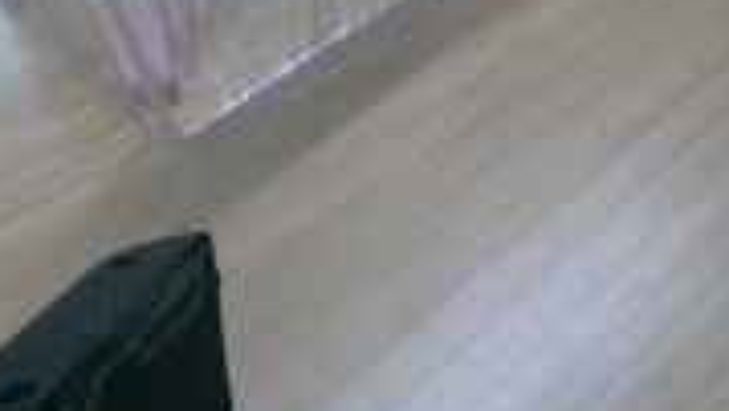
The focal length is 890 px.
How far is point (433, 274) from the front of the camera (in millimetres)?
191

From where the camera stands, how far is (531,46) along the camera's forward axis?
22.9 centimetres

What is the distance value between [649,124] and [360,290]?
8.3 cm

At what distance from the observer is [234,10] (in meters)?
0.200

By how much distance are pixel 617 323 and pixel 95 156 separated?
0.123 metres

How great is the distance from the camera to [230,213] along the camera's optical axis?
203mm

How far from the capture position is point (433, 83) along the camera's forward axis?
22.3cm

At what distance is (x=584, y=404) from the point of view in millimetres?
171

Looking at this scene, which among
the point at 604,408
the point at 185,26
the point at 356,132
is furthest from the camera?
the point at 356,132

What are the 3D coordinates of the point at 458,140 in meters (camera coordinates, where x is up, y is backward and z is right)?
(0.015, -0.212, 0.023)

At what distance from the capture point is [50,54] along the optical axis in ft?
0.764

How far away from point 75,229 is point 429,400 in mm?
87

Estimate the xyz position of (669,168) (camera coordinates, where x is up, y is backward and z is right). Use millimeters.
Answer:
(9, -204, 72)

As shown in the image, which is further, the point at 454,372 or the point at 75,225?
the point at 75,225

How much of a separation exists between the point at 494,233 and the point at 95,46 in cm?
9.4

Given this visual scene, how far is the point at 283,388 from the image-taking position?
0.177 meters

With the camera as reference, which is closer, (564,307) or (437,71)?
(564,307)

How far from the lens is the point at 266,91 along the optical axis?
22.3cm

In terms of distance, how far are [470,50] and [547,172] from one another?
4.2 centimetres

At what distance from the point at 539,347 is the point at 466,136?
0.058m

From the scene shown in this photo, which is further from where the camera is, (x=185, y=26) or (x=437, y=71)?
(x=437, y=71)

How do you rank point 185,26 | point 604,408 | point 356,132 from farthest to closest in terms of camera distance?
1. point 356,132
2. point 185,26
3. point 604,408

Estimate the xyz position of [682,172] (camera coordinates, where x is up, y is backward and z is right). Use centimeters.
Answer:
(0.8, -20.3, 7.5)
